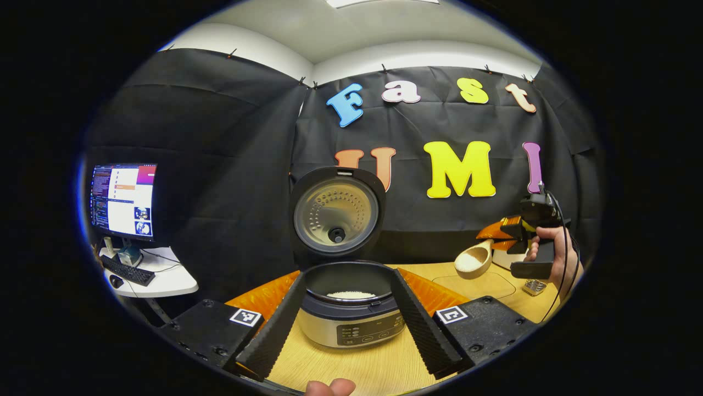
From the camera's point of view, is the rice cooker at (351,324) or the point at (315,220) farther away?
The point at (315,220).
Estimate the camera's range to the point at (313,235). Measure in inches.
14.9 inches.
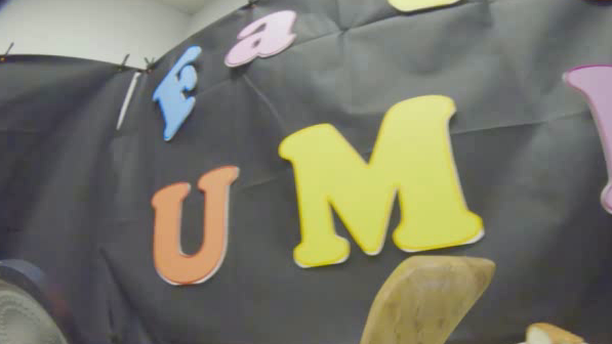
From the camera's point of view, is the point at (589,132) or the point at (371,128) farther away?
The point at (371,128).
Estimate the camera's range to the point at (200,306). Measure in inches.
27.9 inches.
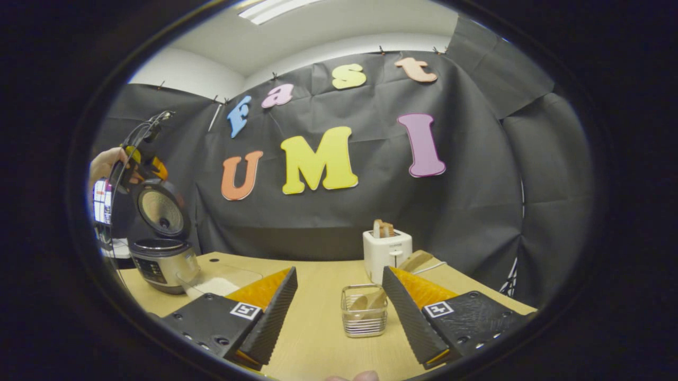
From the camera's point of view, is the point at (413,222) or the point at (248,247) farther away?
The point at (248,247).
Estimate the camera's range to the point at (303,130). Measure in inches.
30.3 inches.
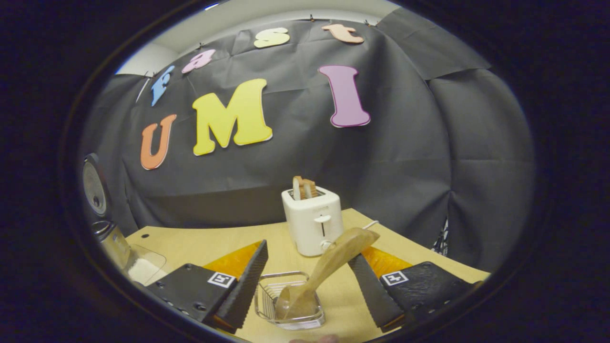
Estimate the camera's range to the point at (254,78). Measure in inches.
18.6 inches.
